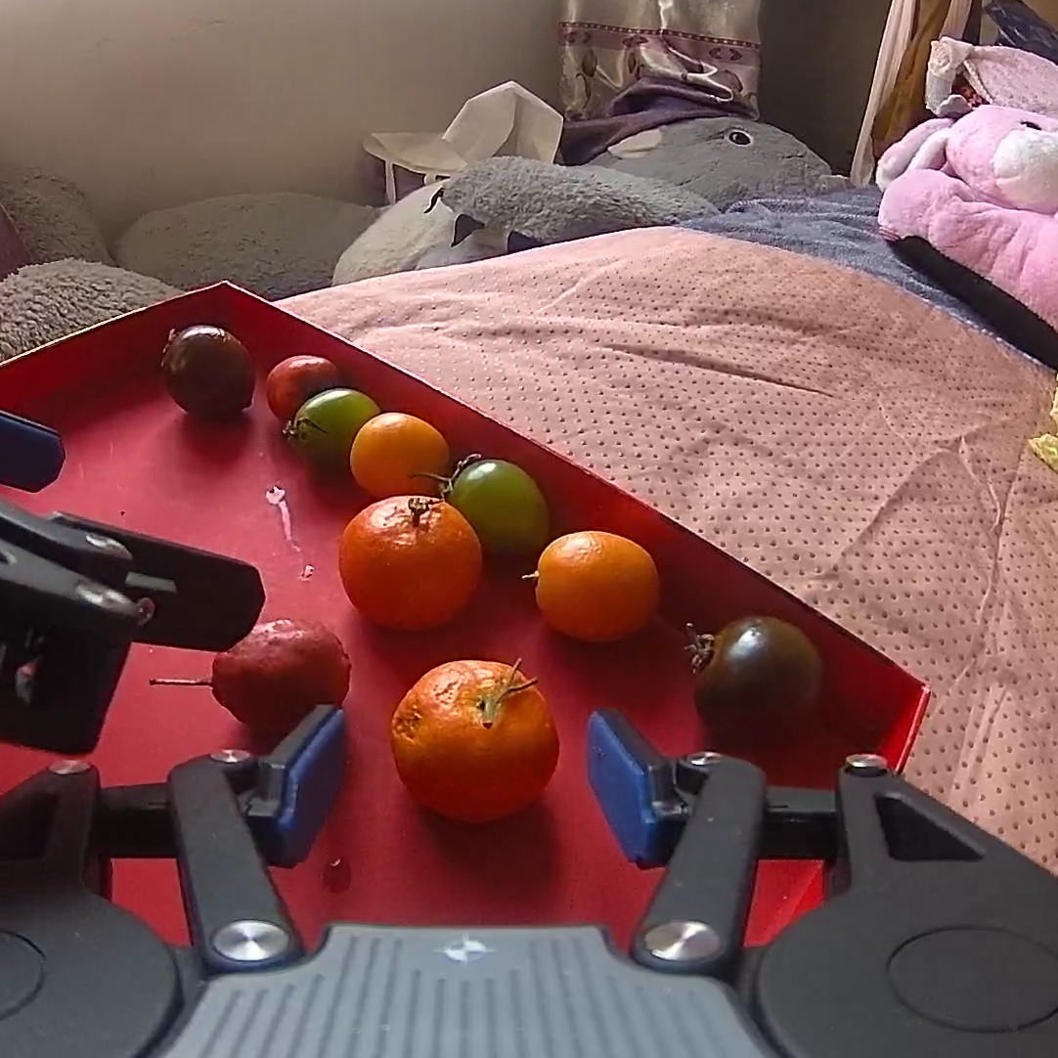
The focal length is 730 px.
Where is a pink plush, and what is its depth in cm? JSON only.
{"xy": [1009, 193], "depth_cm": 40.7}
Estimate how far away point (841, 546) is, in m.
0.254
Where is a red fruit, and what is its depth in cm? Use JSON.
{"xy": [282, 670], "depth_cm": 17.0}
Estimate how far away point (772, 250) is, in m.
0.465
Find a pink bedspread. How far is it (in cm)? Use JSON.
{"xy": [798, 409], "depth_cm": 31.6}
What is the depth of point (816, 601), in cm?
23.7
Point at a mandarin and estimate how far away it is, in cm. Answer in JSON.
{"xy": [471, 735], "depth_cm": 15.6}
